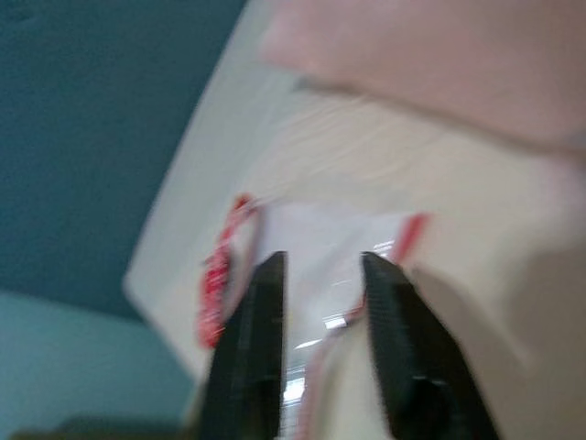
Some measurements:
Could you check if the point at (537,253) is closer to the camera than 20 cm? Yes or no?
Yes
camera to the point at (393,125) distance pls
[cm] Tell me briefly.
19.7 cm from the camera.
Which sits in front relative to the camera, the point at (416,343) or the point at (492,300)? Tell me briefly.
The point at (416,343), I think.
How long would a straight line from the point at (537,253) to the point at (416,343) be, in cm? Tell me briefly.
About 6.5 cm, straight-line.
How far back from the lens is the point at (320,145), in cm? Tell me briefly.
Somewhere near 25.7 cm.
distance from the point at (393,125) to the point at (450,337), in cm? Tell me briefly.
About 14.2 cm.
